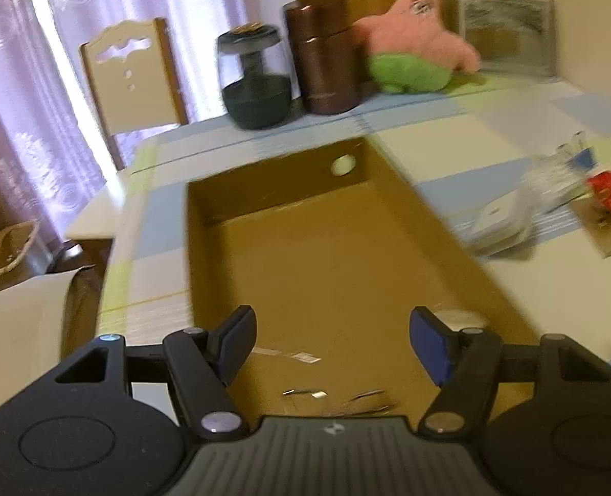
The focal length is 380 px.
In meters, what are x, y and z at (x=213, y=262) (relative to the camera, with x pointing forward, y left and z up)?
(0.391, 0.096, -0.016)

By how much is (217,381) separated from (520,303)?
12.03 inches

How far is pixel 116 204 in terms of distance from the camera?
3.767ft

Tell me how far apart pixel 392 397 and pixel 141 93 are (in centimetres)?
123.1

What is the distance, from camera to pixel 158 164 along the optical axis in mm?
584

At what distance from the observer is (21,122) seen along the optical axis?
1.238 metres

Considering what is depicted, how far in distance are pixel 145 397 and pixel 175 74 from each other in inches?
42.90

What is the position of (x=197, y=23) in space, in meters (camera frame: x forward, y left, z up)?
(1.253, 0.438, 0.859)

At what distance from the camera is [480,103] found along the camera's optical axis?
565 millimetres

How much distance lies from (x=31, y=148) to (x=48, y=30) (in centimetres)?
52.8

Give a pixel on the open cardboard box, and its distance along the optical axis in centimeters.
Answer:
(293, 254), 39.1 centimeters

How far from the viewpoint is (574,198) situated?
36.4cm

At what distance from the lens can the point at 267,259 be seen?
390mm

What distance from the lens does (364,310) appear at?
0.327 m

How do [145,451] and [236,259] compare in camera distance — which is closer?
[145,451]

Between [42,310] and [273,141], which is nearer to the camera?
[273,141]

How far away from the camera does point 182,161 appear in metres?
0.575

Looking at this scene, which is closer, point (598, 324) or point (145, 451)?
point (145, 451)
